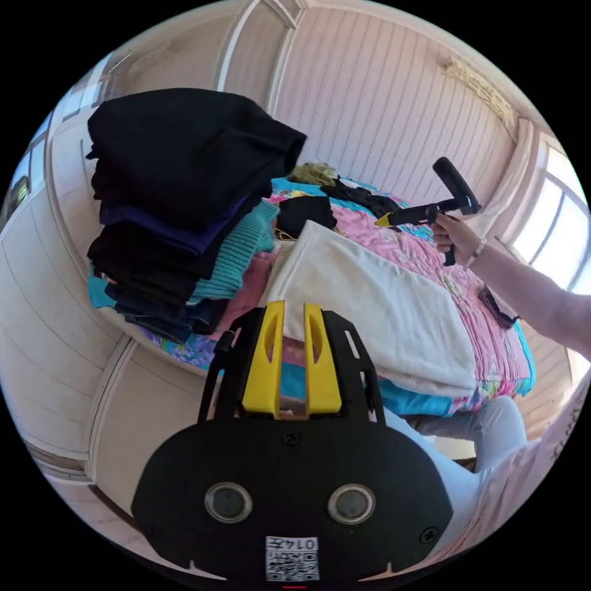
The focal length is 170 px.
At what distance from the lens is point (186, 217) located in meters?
0.17

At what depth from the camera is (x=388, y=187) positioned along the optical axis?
1.69m

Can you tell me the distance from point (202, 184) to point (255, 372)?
0.22 metres

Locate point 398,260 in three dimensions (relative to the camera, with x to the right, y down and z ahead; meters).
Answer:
(0.427, -0.181, 0.656)

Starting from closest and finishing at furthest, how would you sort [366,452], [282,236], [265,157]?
[366,452], [265,157], [282,236]

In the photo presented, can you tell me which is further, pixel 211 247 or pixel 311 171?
pixel 311 171

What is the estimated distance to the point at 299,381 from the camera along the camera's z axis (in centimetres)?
34.8

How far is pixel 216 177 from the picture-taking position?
0.569 feet

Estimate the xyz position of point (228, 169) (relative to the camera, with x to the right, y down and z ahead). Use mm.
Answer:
(-93, -178, 182)

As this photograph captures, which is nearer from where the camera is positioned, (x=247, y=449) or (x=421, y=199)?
(x=247, y=449)

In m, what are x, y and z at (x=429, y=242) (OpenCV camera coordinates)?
(0.917, -0.420, 0.961)

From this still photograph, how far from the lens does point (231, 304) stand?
1.201 ft

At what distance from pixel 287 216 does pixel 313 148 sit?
173.5cm

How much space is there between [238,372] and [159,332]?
0.34m

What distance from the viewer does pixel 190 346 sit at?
13.61 inches

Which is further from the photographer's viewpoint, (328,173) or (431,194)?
(431,194)

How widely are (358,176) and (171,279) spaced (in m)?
2.29

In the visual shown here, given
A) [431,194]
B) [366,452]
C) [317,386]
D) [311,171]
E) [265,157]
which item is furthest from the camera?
[431,194]

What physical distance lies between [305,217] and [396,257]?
42.3 cm

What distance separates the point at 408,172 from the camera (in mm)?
1474

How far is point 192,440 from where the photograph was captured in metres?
0.04

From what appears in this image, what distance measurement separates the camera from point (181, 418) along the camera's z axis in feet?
2.11
